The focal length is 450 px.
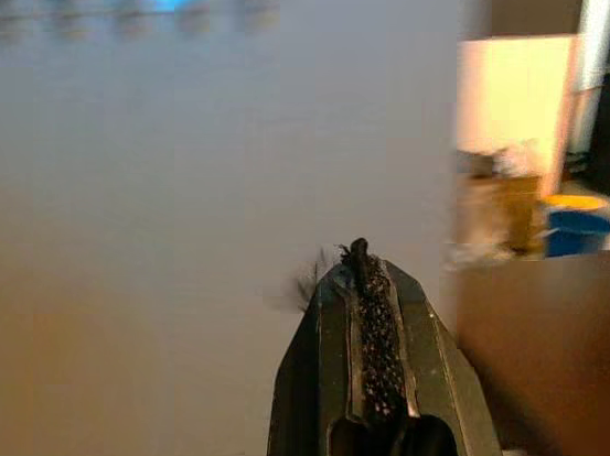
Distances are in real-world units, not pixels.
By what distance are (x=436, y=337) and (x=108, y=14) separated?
0.259 meters

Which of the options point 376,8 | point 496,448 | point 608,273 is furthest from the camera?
point 608,273

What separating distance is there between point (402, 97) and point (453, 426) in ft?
0.736

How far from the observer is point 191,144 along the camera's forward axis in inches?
10.68

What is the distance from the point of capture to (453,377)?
7.3 centimetres

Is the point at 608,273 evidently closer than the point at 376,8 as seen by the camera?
No

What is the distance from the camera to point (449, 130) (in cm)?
26.6

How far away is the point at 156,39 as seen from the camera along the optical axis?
0.254 m

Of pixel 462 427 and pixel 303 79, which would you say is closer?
pixel 462 427

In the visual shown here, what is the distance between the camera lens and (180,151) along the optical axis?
273 mm

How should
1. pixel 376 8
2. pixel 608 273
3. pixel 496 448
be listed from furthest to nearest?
pixel 608 273
pixel 376 8
pixel 496 448

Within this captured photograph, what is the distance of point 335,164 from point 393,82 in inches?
2.32

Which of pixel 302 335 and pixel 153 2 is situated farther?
pixel 153 2

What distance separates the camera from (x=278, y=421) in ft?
0.236

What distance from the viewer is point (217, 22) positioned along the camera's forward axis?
0.251 meters

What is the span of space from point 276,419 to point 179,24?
0.790 feet

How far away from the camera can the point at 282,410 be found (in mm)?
73

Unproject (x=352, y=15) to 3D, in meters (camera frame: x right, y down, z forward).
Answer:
(0.027, -0.119, 0.247)

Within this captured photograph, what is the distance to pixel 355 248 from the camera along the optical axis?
10.2cm

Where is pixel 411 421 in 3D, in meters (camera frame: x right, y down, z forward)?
(0.016, 0.029, 0.067)

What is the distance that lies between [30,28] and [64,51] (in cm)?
2.1

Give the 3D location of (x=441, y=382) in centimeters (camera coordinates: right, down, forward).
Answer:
(2.2, 2.5, 7.2)

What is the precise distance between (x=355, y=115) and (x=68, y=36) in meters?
0.170
